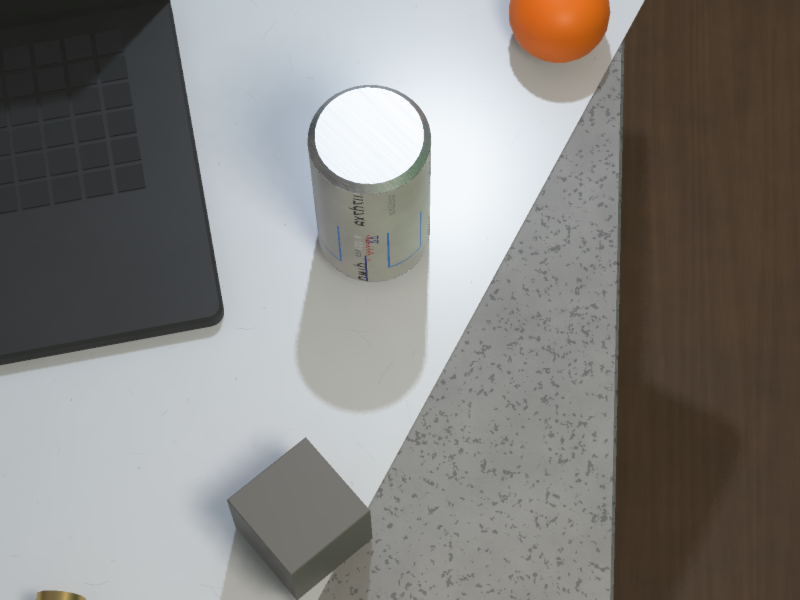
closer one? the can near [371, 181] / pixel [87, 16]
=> the can near [371, 181]
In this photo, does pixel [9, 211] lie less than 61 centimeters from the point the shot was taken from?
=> no
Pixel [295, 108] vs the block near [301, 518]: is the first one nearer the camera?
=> no
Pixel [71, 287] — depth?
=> 105.6 centimeters
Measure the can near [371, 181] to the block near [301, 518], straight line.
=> 18.0 centimeters
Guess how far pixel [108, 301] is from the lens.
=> 105.2 centimeters
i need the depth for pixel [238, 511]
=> 95.9 centimeters
